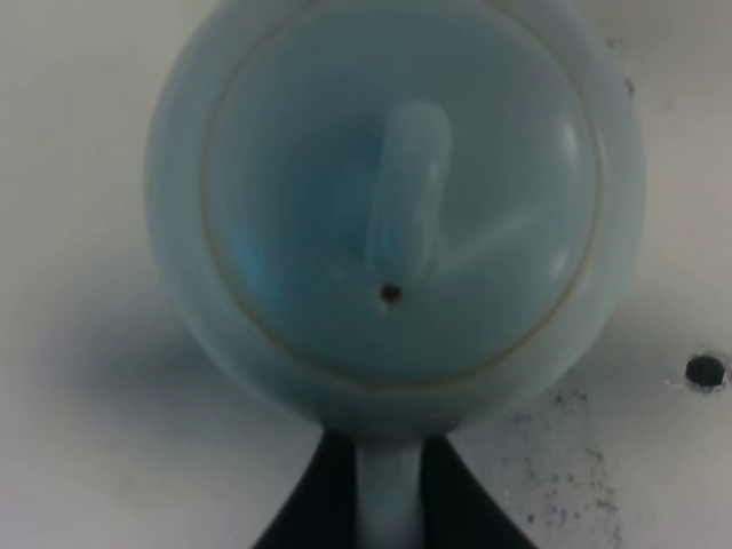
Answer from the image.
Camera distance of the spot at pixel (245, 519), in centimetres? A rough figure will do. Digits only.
17
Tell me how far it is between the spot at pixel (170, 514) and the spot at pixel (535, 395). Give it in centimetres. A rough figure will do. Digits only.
9
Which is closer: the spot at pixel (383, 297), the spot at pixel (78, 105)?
spot at pixel (383, 297)
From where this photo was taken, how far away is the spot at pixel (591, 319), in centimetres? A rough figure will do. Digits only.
16
